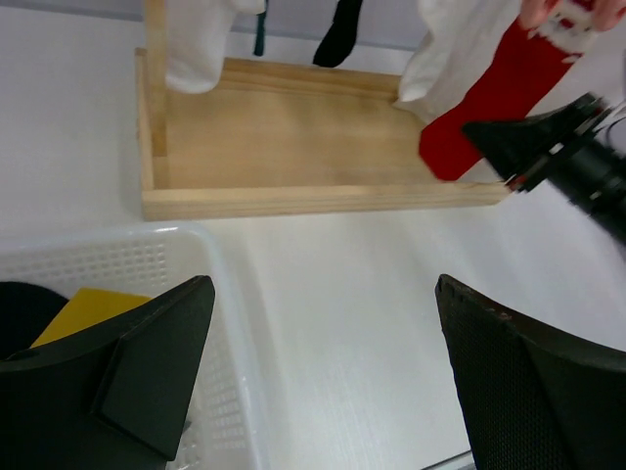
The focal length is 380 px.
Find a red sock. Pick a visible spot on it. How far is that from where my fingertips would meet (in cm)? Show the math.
Where the fingertips would meet: pixel (320, 284), depth ≈ 14.9 cm
Red sock: pixel (526, 68), depth ≈ 36.9 cm
Forward = object depth − fingertip depth = 36.9 − 14.9 = 22.0 cm
Right of the fingertips ≈ 20.3 cm
Down from the fingertips ≈ -18.3 cm
Straight-line distance = √(forward² + right² + down²) = √(22.0² + 20.3² + (-18.3)²) = 35.1 cm
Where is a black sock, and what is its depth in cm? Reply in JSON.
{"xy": [335, 48], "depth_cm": 58.8}
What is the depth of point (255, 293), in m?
0.471
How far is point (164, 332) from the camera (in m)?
0.108
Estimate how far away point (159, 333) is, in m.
0.105
